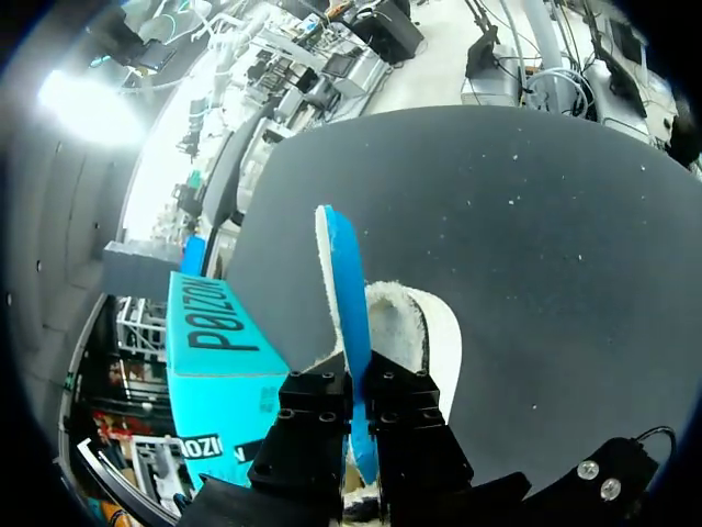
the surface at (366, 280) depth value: 22 centimeters
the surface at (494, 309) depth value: 14 centimeters
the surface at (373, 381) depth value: 8 centimeters
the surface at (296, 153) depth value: 40 centimeters
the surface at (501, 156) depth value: 15 centimeters
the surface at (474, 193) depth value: 16 centimeters
